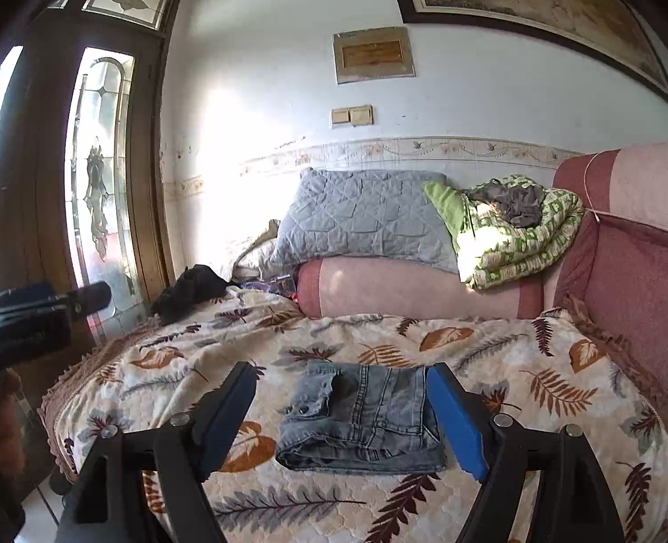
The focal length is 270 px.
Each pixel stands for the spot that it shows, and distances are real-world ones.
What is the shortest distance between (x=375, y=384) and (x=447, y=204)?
22.47 inches

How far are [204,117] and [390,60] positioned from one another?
0.967 m

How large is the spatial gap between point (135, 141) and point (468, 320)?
5.488 feet

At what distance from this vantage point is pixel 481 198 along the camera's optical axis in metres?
0.735

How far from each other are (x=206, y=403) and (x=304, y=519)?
0.898 feet

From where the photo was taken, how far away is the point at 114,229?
3.196 ft

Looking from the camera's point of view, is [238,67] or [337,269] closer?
[337,269]

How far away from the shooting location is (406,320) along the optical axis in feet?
2.438

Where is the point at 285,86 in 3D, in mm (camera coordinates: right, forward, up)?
(-224, 1024, 852)

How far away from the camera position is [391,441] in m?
0.291

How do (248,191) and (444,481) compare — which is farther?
(248,191)

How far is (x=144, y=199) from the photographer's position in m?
1.137

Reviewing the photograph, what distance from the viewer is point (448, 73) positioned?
0.822 metres

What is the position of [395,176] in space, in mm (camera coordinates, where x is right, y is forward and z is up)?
(215, 906, 340)

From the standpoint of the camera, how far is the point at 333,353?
609 millimetres

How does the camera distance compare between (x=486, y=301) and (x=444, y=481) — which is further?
(x=486, y=301)

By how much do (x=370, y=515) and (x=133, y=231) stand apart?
1451 millimetres

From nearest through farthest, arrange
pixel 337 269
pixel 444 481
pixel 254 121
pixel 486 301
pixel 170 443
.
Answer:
pixel 170 443 < pixel 444 481 < pixel 486 301 < pixel 337 269 < pixel 254 121

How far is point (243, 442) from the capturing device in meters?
0.340

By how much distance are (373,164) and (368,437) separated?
0.963 m

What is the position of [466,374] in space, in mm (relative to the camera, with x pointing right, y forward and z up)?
(263, 466, -202)

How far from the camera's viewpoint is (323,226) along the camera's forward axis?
2.749 ft

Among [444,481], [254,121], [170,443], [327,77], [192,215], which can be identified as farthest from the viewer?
[192,215]
